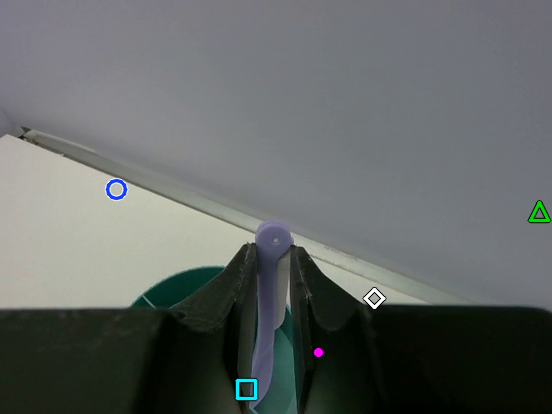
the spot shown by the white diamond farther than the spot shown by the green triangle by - 3.8 inches
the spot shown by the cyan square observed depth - 3.6 inches
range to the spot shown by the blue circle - 20.0 inches
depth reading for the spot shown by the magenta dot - 1.8 inches
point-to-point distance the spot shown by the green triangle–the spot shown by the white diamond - 6.7 inches
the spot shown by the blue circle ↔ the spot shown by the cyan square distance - 18.9 inches
